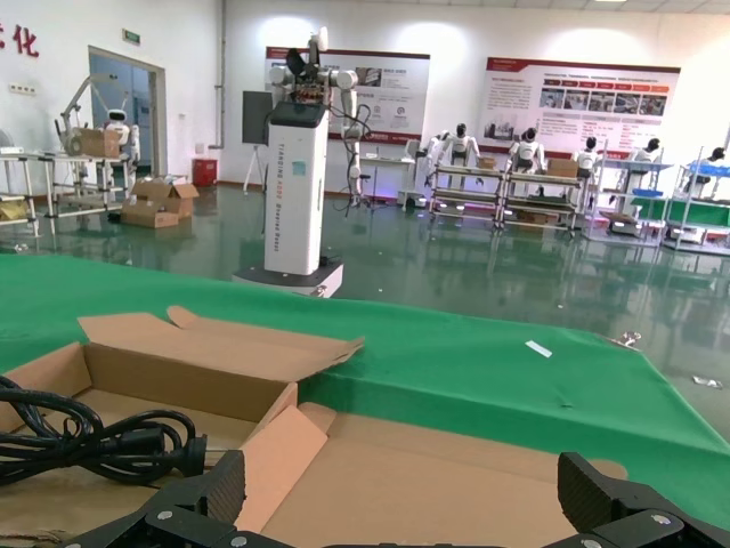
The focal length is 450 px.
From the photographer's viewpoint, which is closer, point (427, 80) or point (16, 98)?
point (16, 98)

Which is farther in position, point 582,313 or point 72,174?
point 72,174

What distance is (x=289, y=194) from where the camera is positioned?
8.377ft

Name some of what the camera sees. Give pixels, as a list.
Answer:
- black cord [104,438]

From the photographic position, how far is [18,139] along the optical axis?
178.47 inches

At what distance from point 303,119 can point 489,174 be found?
152.26 inches

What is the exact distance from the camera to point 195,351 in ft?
1.716

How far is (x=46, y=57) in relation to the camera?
15.246ft

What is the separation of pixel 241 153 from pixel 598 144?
5.107 metres

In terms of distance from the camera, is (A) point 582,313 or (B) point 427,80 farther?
(B) point 427,80

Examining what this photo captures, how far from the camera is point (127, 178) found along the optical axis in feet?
16.813

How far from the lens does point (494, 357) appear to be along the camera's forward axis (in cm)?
62.7

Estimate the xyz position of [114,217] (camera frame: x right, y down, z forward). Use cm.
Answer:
(-273.5, -64.1, 480.0)

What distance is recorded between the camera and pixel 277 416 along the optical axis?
38.2cm

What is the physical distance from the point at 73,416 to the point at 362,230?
476.4 cm

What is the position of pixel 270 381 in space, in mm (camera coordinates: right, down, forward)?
(-96, 105, 445)

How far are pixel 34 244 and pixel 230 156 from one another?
3.624 metres

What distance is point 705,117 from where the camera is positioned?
219.05 inches
